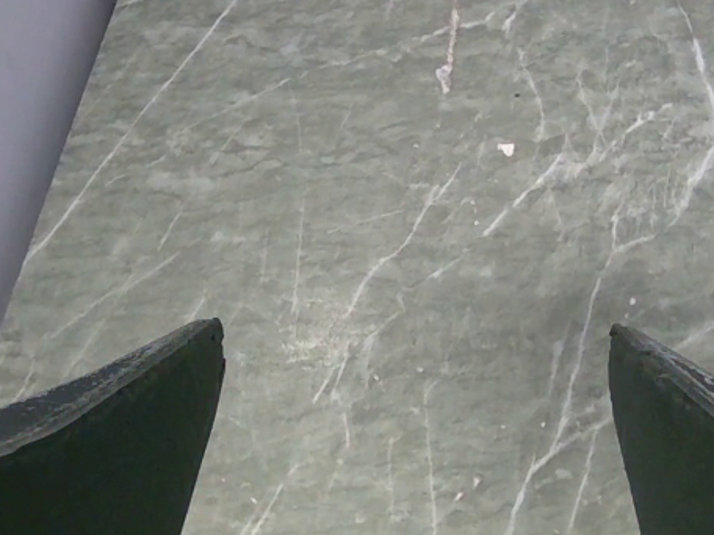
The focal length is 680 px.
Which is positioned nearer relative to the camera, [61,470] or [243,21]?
[61,470]

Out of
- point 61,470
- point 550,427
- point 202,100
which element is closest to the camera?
point 61,470

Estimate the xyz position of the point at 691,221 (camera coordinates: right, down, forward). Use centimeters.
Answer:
(21.7, -3.0, 41.5)

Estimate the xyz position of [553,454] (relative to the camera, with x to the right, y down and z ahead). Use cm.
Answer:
(11.1, 10.6, 37.2)

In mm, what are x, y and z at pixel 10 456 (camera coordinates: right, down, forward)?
(-39, 22, 83)

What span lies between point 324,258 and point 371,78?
0.149 meters

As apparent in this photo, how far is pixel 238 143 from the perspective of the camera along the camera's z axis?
1.636 ft

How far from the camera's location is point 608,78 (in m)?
0.470

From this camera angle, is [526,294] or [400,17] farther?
[400,17]

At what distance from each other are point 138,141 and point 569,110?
312mm

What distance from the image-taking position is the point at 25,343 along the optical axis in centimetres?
45.9

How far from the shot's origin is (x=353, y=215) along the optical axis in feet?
1.503

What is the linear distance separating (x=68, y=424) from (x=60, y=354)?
387 mm

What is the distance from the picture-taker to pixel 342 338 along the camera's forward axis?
0.423 meters

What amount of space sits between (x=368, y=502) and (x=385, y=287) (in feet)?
0.428

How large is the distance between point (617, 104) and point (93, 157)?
380mm

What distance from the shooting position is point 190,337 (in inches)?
5.42

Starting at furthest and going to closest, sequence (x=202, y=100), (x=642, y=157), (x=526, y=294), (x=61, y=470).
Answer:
(x=202, y=100) → (x=642, y=157) → (x=526, y=294) → (x=61, y=470)

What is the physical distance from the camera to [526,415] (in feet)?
1.258

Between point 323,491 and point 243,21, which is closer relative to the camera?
point 323,491

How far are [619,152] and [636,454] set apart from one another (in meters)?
0.365

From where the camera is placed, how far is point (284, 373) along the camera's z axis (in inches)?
16.54

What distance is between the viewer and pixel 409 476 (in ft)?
1.253
